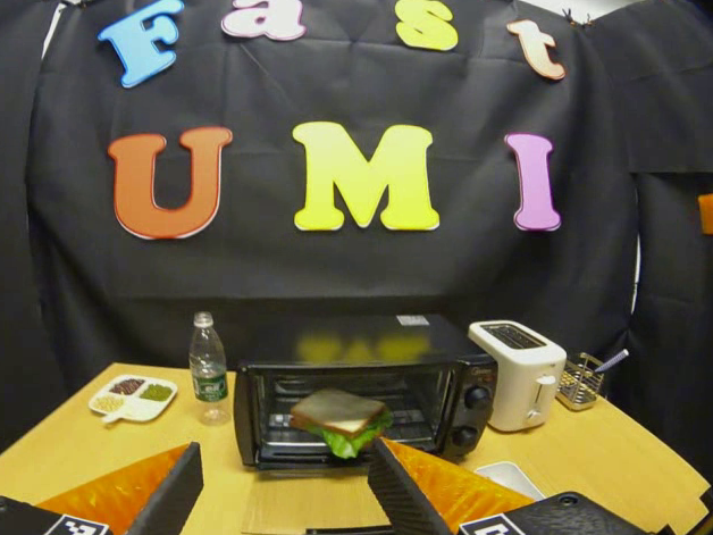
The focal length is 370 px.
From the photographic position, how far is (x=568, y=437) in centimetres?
48.0

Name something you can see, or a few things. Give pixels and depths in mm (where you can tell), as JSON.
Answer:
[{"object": "dark handle", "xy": [347, 533], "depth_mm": 282}, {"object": "divided snack dish", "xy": [133, 399], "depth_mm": 512}, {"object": "small clear holder", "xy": [583, 383]}]

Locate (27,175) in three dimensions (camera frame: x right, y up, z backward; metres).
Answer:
(-0.778, 0.283, -0.582)

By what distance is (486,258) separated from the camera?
0.847 metres

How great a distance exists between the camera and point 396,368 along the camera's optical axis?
1.328 ft

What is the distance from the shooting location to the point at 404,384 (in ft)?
2.005

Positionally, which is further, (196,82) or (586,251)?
(586,251)

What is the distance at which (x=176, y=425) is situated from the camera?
48.8cm

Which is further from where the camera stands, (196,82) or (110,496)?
(196,82)

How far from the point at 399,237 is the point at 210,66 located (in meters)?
0.647

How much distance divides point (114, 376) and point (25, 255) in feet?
1.308

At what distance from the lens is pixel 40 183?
59.9cm

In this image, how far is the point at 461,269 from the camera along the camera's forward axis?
0.842 meters

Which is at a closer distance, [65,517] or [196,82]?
[65,517]

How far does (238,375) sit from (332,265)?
449mm

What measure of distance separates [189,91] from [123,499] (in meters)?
0.883

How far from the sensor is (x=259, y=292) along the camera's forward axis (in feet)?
2.518

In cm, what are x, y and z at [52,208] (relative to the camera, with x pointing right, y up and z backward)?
(-70.2, 17.9, -62.1)
